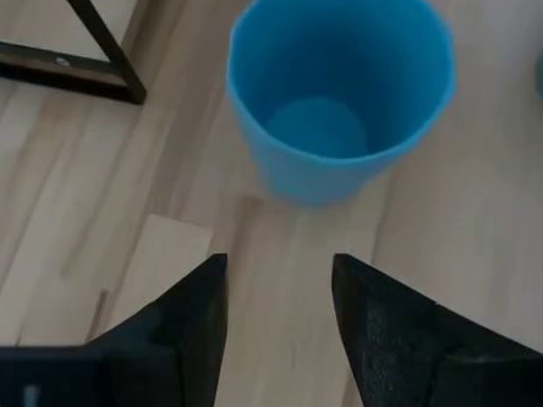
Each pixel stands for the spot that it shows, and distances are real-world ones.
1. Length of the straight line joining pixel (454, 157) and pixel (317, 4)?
Roughly 0.131 metres in a straight line.
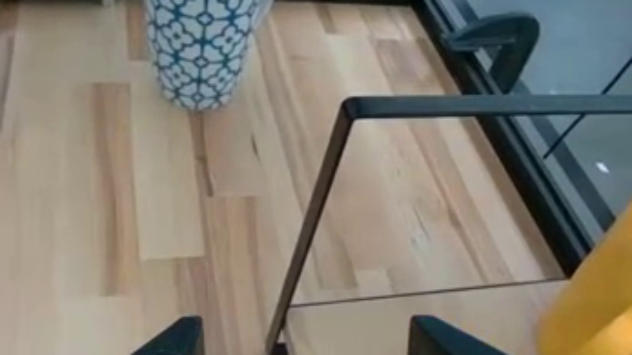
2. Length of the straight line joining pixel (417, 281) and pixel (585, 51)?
Roughly 2.400 metres in a straight line.
